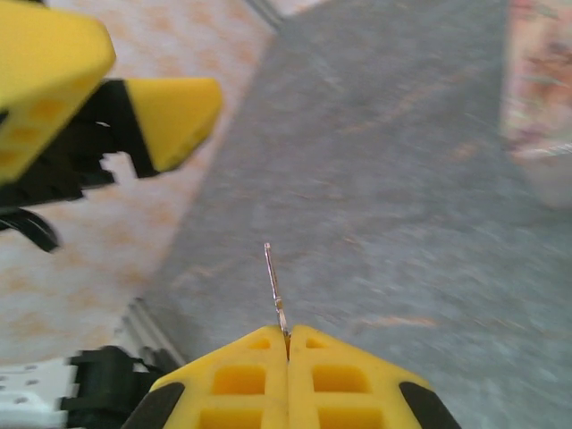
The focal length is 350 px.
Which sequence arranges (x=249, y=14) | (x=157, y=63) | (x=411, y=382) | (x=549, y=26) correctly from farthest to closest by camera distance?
(x=249, y=14), (x=157, y=63), (x=549, y=26), (x=411, y=382)

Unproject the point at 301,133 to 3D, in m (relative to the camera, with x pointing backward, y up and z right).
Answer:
(-0.553, 0.123, 0.019)

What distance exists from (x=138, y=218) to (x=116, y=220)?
42mm

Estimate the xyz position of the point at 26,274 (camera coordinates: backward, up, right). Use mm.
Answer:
(-627, -115, -477)

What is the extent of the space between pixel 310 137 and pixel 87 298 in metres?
0.547

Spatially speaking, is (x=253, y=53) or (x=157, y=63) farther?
(x=253, y=53)

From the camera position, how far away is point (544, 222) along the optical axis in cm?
26.6

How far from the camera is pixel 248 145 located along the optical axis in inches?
26.21

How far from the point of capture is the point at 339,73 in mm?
549

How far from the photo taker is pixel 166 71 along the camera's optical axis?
726mm

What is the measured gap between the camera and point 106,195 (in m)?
0.688

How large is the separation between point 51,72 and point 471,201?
1.042 ft

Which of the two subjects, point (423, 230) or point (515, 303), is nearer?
point (515, 303)

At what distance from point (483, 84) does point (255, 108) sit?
0.455 metres

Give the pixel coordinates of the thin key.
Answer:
(273, 282)

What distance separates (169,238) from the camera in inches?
29.50

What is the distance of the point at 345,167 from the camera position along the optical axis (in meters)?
0.450

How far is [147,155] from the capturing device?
0.688 feet
